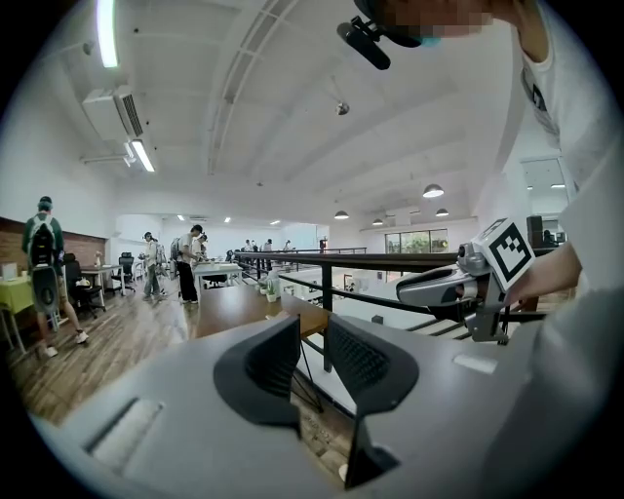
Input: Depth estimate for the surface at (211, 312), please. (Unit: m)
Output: 0.639 meters, roughly.
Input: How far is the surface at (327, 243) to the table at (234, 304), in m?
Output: I'd say 4.579 meters.
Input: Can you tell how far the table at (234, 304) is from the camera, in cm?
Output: 78.6 centimeters, roughly.
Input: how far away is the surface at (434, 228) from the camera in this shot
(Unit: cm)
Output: Close to 462.6 centimeters.
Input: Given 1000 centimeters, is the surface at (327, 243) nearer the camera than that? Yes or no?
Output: yes
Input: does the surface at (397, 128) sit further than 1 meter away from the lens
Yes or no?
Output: yes
